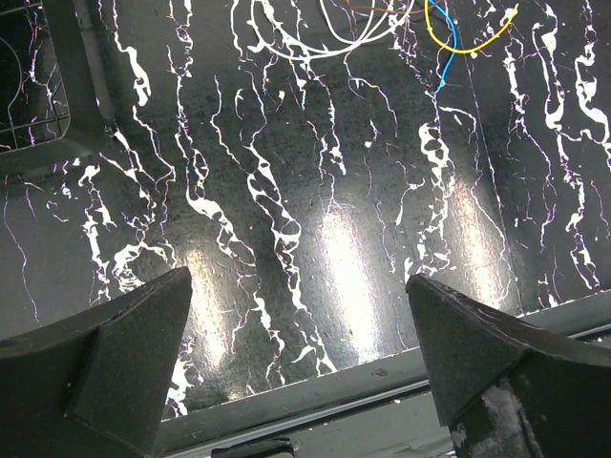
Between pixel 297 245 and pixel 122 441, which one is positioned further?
pixel 297 245

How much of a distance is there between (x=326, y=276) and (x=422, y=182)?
12.6 cm

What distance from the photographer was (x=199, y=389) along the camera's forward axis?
329 millimetres

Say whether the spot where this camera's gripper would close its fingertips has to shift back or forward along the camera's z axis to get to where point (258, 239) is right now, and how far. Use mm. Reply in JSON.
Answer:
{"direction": "forward", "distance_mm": 185}

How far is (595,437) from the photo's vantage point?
0.062m

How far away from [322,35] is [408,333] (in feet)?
0.940

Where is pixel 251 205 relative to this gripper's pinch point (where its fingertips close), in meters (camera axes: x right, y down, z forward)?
(-0.047, -0.043, 0.184)

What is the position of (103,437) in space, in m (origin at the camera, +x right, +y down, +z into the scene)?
(-0.045, 0.045, 0.081)

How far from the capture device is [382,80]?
1.129 ft

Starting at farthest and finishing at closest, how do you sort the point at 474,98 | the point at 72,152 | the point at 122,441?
the point at 474,98 > the point at 72,152 > the point at 122,441

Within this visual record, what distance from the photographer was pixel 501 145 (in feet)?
1.167

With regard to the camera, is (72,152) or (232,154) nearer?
(72,152)

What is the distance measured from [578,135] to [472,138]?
0.111 m

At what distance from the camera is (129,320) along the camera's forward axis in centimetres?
9.2

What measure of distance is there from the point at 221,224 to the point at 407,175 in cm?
17.7

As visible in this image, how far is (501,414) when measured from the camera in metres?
0.084

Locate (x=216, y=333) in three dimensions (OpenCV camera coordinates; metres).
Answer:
(-0.081, 0.090, 0.330)

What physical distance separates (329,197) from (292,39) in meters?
0.148

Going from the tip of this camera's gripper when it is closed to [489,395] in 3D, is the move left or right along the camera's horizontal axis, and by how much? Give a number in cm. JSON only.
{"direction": "right", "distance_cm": 4.6}

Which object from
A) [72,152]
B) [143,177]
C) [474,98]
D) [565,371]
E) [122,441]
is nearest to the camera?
[565,371]

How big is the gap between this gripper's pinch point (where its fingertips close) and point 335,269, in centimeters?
19.4

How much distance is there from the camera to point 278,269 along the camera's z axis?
0.336 meters

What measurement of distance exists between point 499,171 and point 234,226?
0.257 m

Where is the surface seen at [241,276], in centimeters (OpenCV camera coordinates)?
(-5.9, 3.9, 33.2)

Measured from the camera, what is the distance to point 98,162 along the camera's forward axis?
1.050 feet

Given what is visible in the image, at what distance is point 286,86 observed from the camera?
336 millimetres
